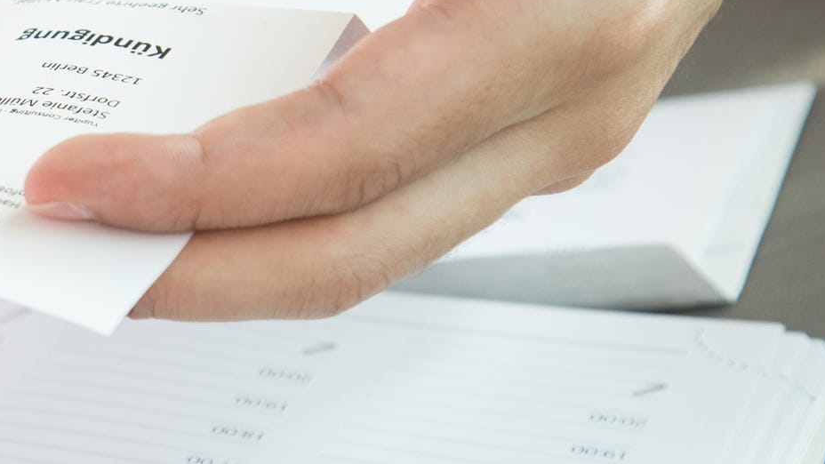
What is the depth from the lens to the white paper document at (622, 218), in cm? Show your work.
Opposite edges: (398, 288), (816, 90)
Actual span across the view ≈ 7.3 cm
Apparent span = √((816 − 398)² + (288 − 90)²) = 463 px
Focal length ≈ 3740 px
Depth = focal length × actual span ÷ apparent span = 3740 × 7.3 ÷ 463 = 59.0 cm
